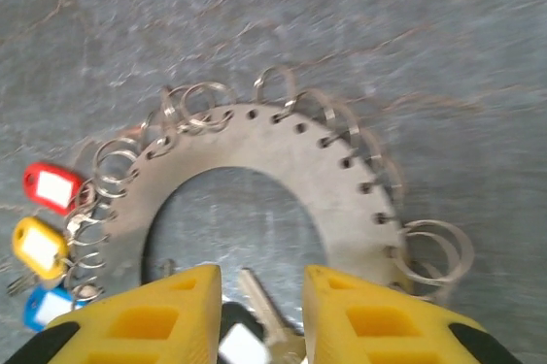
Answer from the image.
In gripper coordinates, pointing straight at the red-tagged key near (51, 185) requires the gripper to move down.
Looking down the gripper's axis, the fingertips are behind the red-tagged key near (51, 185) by 11 cm.
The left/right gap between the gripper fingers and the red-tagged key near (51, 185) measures 12 cm to the left.
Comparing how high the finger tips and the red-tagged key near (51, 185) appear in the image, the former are lower.
